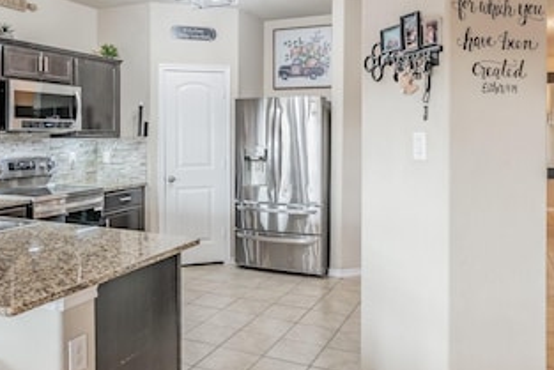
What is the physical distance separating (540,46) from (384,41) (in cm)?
62

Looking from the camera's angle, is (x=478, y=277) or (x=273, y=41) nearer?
(x=478, y=277)

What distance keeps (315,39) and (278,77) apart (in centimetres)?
57

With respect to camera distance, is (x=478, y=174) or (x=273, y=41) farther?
(x=273, y=41)

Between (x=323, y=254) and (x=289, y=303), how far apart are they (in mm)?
891

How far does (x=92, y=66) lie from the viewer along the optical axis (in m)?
4.71

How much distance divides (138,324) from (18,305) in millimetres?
760

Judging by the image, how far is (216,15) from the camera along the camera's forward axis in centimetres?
530

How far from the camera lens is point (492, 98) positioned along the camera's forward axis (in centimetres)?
223

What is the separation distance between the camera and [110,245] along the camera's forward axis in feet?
7.32

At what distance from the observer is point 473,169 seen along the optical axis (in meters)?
2.21

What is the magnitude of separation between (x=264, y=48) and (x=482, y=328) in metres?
4.34

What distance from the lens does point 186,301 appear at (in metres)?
4.33

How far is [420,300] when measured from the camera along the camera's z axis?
2.38 metres

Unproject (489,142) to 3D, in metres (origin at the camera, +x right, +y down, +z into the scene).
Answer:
(0.83, -0.18, 2.24)

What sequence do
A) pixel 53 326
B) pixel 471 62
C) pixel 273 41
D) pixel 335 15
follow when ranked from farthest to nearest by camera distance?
pixel 273 41 → pixel 335 15 → pixel 471 62 → pixel 53 326

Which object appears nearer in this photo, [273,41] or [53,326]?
[53,326]

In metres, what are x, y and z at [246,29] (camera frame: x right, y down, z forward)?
(-0.32, -1.61, 5.52)

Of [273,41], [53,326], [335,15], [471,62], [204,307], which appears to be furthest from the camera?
[273,41]

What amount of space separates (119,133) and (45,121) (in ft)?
3.28

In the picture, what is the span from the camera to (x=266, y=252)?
5.28 metres

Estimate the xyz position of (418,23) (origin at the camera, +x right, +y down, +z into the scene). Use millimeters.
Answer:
(568, -660, 2237)

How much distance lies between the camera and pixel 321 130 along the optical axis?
5.03 meters
